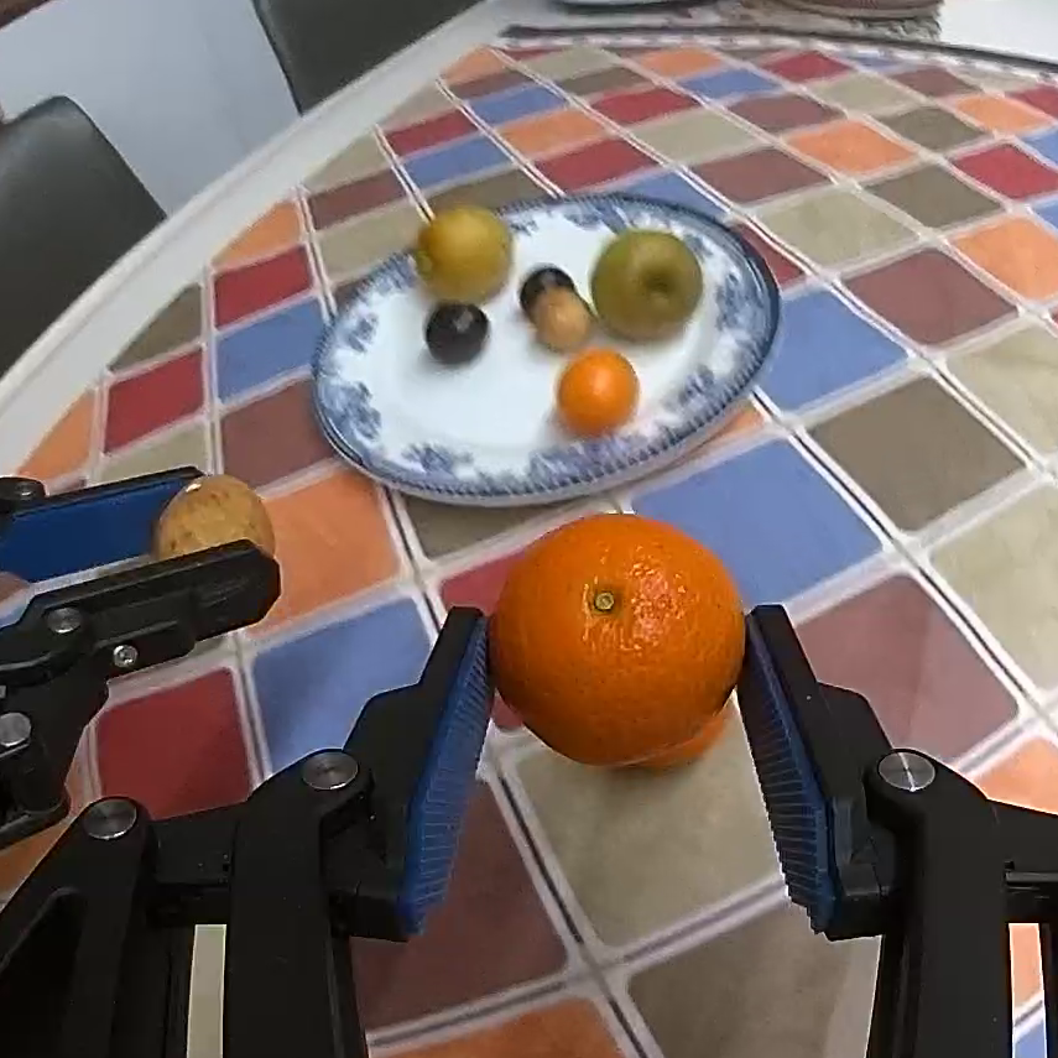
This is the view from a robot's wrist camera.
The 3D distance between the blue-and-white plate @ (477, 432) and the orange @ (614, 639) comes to 8.5 inches.
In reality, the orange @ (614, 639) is 1.5 inches wide.
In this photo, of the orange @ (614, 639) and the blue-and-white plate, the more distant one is the blue-and-white plate.
